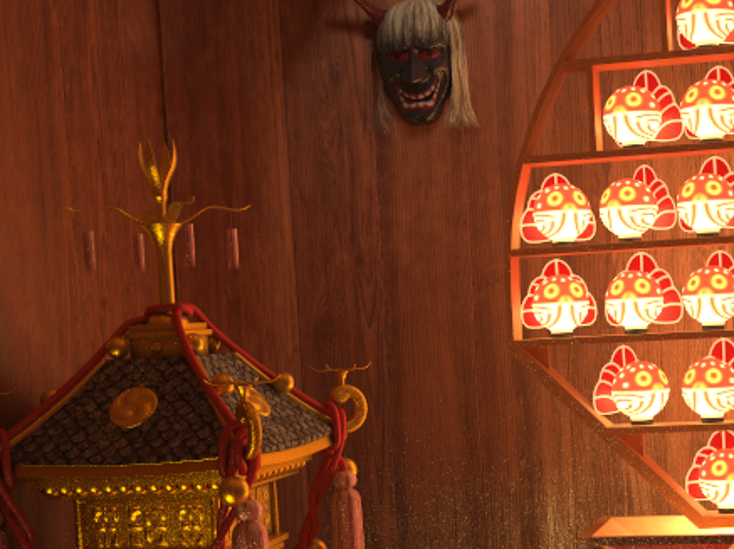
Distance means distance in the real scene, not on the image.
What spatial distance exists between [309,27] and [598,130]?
117 centimetres

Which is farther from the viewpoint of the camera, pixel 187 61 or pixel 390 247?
pixel 390 247

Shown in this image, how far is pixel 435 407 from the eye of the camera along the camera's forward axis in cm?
429

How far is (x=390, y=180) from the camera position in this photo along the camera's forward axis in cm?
434

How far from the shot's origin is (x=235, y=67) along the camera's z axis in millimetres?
4112

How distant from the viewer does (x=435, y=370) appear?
4.29 m

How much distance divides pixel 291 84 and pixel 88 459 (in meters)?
1.99

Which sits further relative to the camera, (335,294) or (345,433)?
(335,294)

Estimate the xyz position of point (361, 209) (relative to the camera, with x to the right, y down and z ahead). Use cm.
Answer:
(-1, -19, 437)

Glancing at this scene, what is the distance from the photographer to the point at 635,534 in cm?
368

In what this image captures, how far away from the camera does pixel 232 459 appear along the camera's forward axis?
257cm

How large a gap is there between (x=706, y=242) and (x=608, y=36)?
926 millimetres

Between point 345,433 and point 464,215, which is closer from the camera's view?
point 345,433

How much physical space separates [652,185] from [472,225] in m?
0.79

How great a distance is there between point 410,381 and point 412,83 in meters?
0.85

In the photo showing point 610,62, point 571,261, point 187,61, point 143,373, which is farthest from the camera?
point 571,261

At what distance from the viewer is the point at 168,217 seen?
2.85m

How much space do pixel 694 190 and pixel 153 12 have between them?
4.44 feet

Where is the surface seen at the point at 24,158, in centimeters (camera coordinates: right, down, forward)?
(-67, -23, 306)

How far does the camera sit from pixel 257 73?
14.0 ft

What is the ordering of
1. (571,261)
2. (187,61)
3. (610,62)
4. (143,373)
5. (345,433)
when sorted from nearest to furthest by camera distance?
(143,373), (345,433), (610,62), (187,61), (571,261)

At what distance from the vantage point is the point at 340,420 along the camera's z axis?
303 centimetres

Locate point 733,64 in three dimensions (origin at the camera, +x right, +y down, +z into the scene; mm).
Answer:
(1003, -576, 4037)
